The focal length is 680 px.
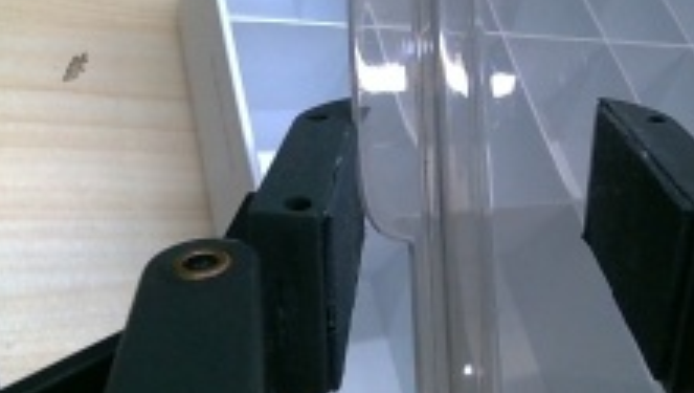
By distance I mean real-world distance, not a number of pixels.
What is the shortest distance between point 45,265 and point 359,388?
112mm

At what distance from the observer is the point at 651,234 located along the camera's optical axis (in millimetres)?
82

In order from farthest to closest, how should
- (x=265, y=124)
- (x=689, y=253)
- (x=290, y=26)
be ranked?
(x=265, y=124), (x=290, y=26), (x=689, y=253)

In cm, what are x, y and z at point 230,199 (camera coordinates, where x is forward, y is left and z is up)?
(22.3, 3.6, -0.1)

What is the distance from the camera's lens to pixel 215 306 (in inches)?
2.72

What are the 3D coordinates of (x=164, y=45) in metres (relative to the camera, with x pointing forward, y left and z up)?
(0.295, 0.075, 0.064)

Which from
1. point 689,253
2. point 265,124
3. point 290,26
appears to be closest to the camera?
point 689,253

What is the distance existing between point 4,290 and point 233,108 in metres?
0.097

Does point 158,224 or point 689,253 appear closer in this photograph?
point 689,253

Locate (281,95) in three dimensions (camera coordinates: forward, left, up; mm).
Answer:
(281, 26, 41)

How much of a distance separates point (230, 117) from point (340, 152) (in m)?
0.118

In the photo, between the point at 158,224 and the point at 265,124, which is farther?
the point at 265,124

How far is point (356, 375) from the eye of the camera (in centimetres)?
24.6

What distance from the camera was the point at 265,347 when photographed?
70 mm

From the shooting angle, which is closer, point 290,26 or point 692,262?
point 692,262

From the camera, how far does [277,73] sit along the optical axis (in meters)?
0.269

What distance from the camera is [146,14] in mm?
299

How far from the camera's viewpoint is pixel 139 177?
0.860 feet

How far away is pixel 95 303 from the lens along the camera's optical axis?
23.6cm

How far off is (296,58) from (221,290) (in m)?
0.202

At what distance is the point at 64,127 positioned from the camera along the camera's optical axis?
0.263 m

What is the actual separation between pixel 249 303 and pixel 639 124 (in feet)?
0.198
